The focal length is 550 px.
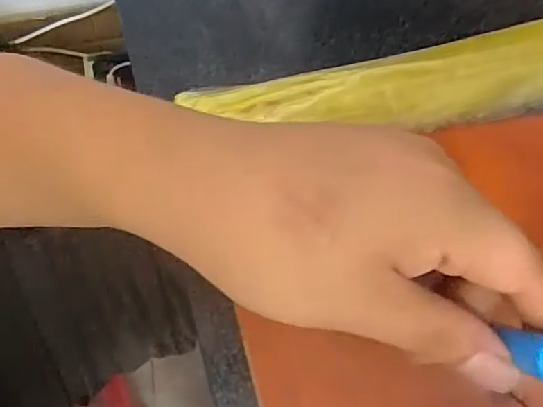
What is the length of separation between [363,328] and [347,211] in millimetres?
42

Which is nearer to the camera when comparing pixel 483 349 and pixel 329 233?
pixel 329 233

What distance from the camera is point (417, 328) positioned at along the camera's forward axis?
18.4cm

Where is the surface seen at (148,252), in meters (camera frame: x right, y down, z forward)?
(-0.096, 0.038, 0.420)

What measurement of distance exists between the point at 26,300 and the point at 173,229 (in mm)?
274

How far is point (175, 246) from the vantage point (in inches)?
7.57

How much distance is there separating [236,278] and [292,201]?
0.036 metres

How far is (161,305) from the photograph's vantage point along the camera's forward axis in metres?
0.427

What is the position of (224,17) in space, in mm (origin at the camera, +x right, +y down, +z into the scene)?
(-35, -132, 387)

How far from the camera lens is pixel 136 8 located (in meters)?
0.382

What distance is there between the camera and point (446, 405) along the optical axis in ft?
0.724

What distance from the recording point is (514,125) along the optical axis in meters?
0.253

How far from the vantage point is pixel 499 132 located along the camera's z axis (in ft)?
0.829

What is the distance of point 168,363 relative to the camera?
3.130 feet

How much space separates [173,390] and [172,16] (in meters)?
0.735

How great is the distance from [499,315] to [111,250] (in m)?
0.292

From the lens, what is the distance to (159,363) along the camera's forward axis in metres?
0.949

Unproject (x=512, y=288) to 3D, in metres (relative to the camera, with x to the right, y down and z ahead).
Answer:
(0.072, 0.026, 0.181)

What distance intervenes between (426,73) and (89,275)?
0.943 feet
